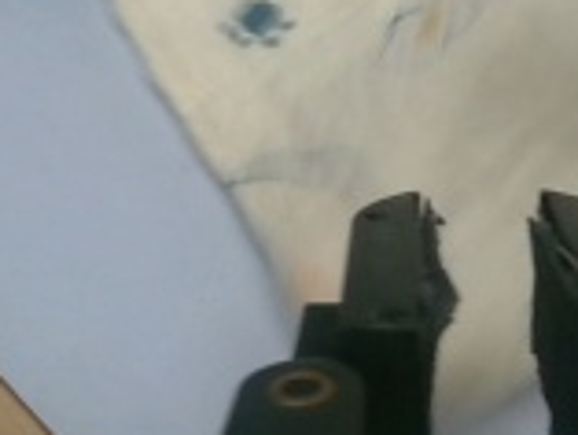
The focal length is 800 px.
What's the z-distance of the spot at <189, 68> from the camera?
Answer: 8.4 inches from the camera.
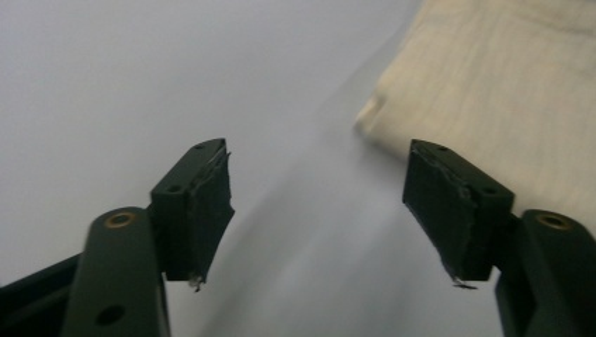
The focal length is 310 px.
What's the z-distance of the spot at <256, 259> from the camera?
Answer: 5.3 inches from the camera.
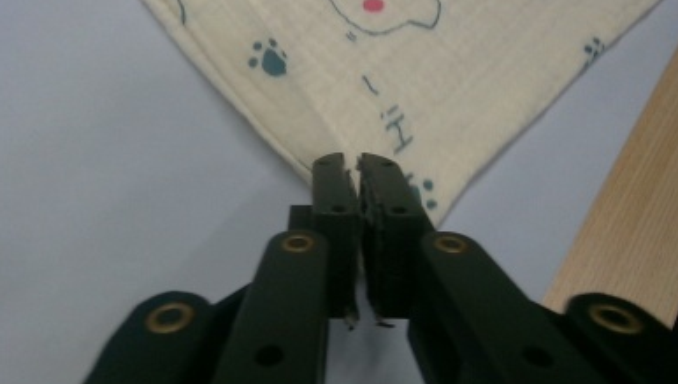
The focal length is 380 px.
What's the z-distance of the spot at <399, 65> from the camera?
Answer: 5.6 inches from the camera.
